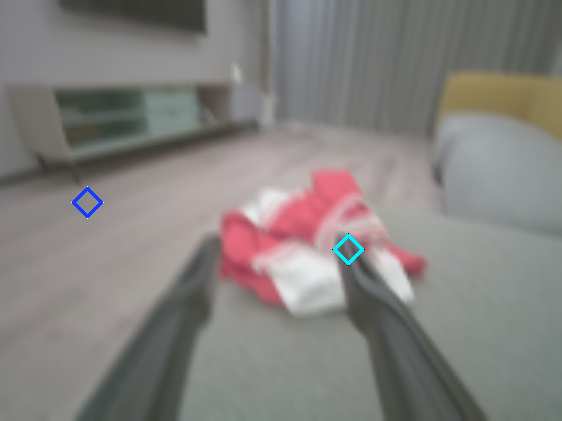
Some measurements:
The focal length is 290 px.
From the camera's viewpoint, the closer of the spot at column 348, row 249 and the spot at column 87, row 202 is the spot at column 348, row 249.
